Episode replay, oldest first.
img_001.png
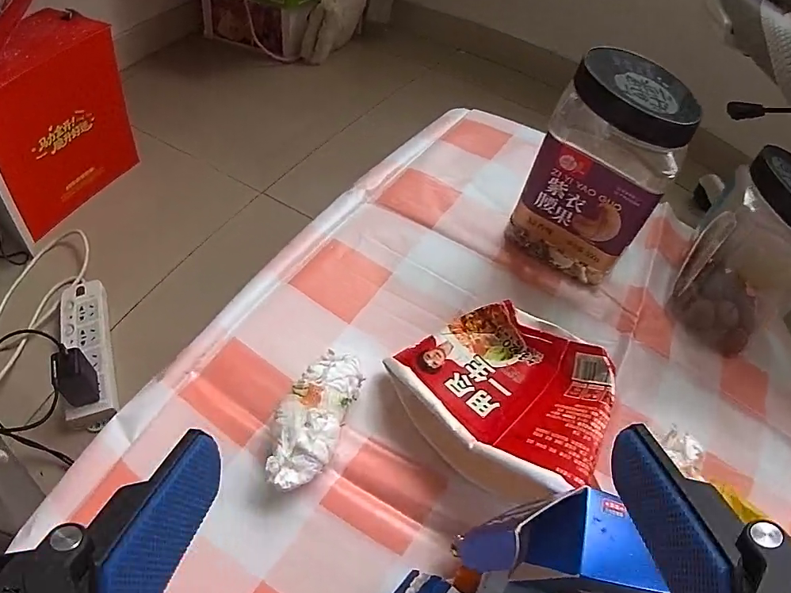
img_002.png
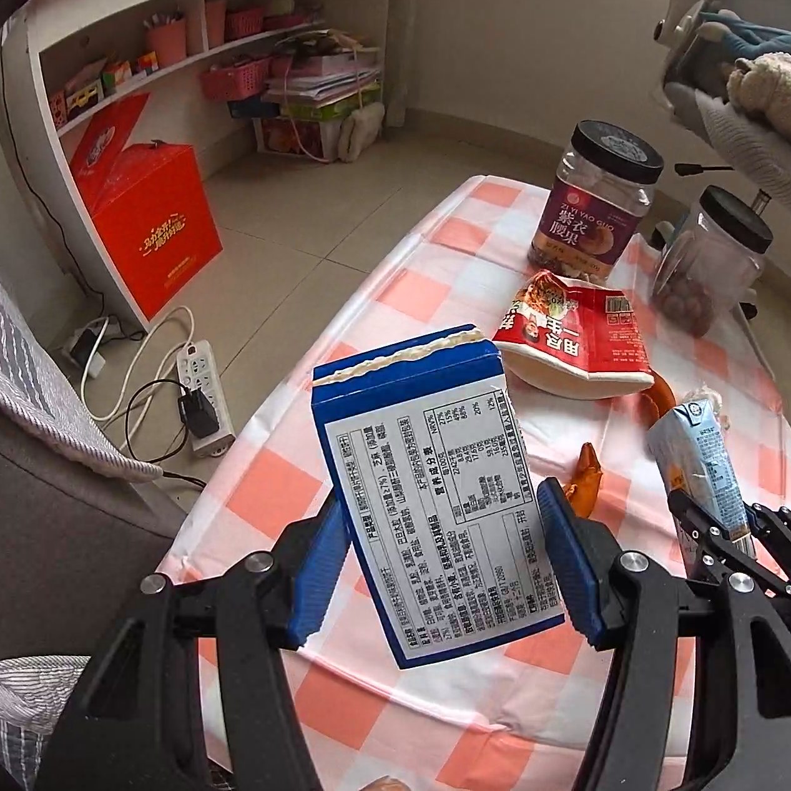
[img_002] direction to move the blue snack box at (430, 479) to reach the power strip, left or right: left
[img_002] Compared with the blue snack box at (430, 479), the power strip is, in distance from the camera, farther.
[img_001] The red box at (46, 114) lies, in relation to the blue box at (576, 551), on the left side of it in the image.
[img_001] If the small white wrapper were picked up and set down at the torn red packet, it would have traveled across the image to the right.
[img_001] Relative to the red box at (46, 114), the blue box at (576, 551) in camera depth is closer.
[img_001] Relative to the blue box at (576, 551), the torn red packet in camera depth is farther.
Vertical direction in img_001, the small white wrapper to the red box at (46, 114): up.
